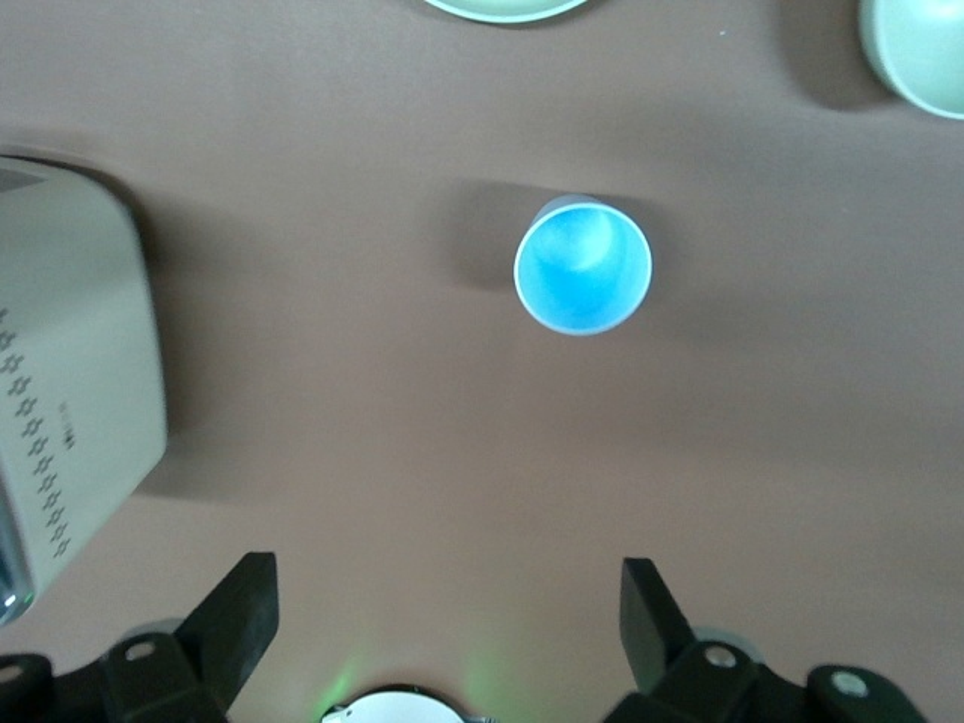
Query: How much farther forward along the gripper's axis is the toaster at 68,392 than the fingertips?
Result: approximately 18.1 cm
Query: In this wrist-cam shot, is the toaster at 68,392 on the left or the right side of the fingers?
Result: left
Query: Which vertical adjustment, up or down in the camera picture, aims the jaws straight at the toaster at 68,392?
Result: up
